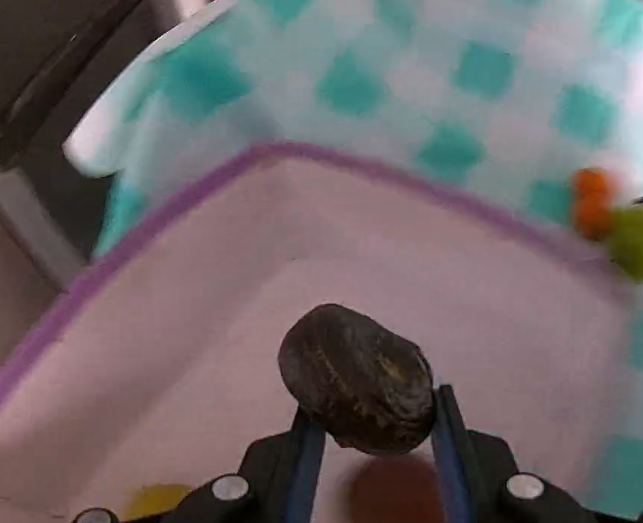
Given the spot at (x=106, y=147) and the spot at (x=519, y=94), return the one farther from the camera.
spot at (x=519, y=94)
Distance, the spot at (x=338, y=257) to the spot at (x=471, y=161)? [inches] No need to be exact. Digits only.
7
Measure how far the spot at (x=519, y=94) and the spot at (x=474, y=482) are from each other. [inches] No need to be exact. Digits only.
17
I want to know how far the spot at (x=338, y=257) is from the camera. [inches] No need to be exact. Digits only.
14
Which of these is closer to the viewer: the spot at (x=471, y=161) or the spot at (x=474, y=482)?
spot at (x=474, y=482)
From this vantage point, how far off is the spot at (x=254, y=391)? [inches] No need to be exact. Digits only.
12
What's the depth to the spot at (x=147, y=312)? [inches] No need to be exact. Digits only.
11
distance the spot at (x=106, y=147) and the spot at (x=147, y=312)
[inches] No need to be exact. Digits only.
5
